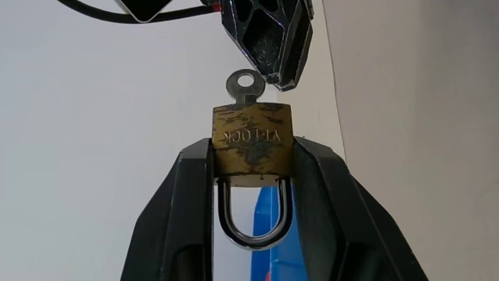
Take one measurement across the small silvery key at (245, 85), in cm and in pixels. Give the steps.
Physical size ≈ 1.1 cm
Endpoints: (232, 97), (258, 76)
Apparent size = √((258 − 232)² + (97 − 76)²) = 33 px
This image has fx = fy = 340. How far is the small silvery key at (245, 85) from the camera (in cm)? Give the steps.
Depth = focal length × physical size ÷ apparent size = 340 × 1.1 ÷ 33 = 11.3 cm
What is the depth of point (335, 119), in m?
0.459
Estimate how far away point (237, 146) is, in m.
0.096
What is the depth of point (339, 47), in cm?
46.5
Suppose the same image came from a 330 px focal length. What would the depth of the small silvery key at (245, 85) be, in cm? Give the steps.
Depth = focal length × physical size ÷ apparent size = 330 × 1.1 ÷ 33 = 11.0 cm
